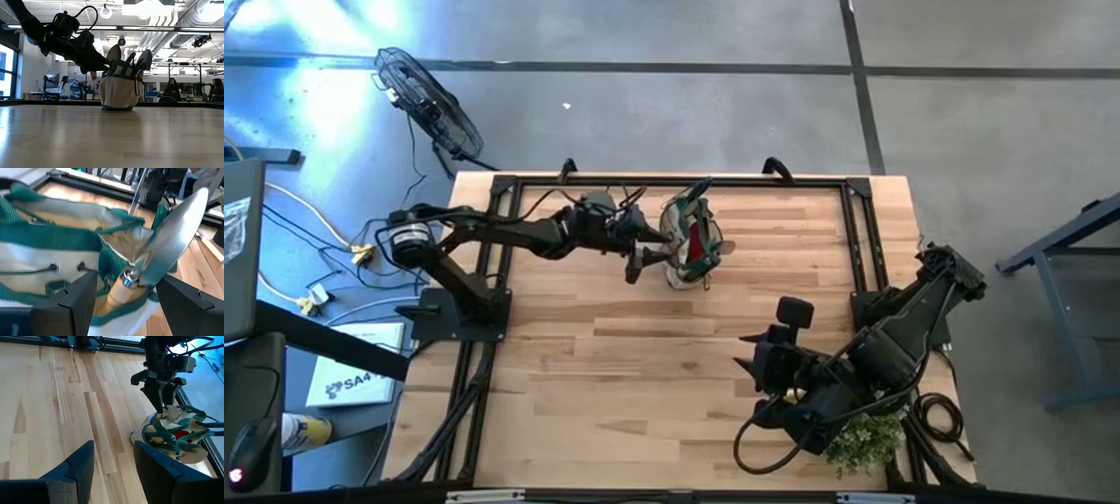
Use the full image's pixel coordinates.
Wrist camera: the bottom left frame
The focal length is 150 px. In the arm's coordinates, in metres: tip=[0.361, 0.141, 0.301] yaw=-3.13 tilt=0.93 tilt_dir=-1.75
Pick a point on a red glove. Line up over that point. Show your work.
Red glove: at (181, 435)
Spot straight below the gripper: (75, 491)
Offset right in the image ≈ 0.258 m
Offset up in the image ≈ 0.134 m
Image right, in the arm's axes = (cos(yaw), sin(yaw)) = (cos(-3.13), sin(-3.13)) = (-1.000, -0.012)
Image up, in the arm's axes = (-sin(yaw), cos(yaw)) = (0.012, -1.000)
Move = offset right × image right + offset up × image up = 0.258 × (-1.000, -0.012) + 0.134 × (0.012, -1.000) = (-0.256, -0.137) m
Target = tip + move = (0.361, 0.141) + (-0.256, -0.137) = (0.105, 0.004) m
Distance to move = √((-0.256)² + (-0.137)²) = 0.290 m
Lined up to begin with (within 0.02 m)? 0.290 ≥ 0.02, so no
